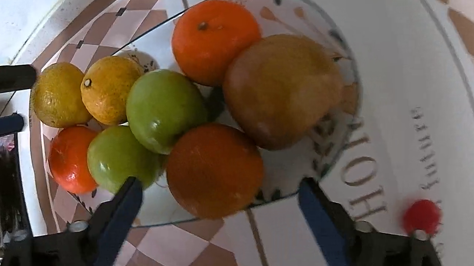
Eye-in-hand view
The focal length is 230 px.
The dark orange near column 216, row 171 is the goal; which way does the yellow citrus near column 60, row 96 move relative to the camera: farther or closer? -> Closer
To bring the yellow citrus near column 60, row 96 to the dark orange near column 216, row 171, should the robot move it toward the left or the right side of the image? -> Right
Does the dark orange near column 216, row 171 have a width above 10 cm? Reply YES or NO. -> NO
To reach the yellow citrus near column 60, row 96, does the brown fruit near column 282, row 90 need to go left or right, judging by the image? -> Left
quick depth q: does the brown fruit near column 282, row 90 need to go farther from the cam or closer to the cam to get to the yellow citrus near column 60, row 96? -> Farther
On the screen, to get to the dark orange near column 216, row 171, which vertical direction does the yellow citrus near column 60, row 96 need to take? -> Down
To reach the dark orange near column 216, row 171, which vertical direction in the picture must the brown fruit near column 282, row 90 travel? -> Down
